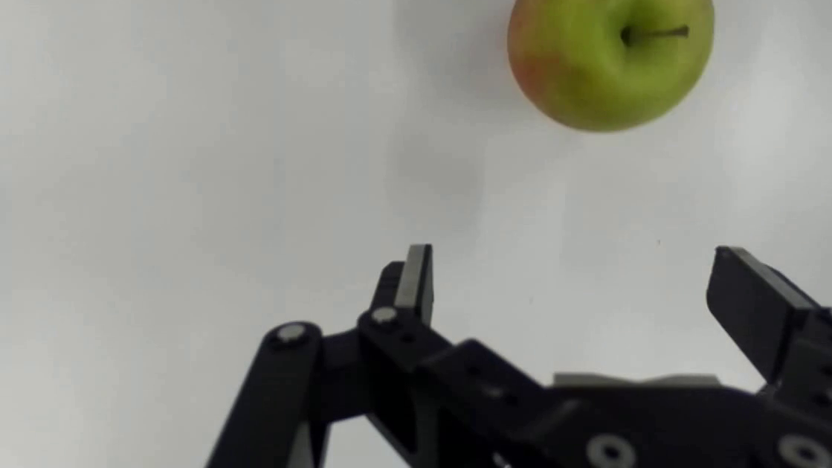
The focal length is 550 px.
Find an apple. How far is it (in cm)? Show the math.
Position in the image: (613, 11)
Edge pixels: (508, 31), (712, 31)
Size in the image = 712 - 508 = 204 px
Actual size ≈ 6.8 cm
Distance = focal length × actual size / size in the image = 550 × 6.8 / 204 = 18.3 cm
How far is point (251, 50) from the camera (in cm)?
22.3
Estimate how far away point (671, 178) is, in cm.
25.3
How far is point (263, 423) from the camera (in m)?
0.09
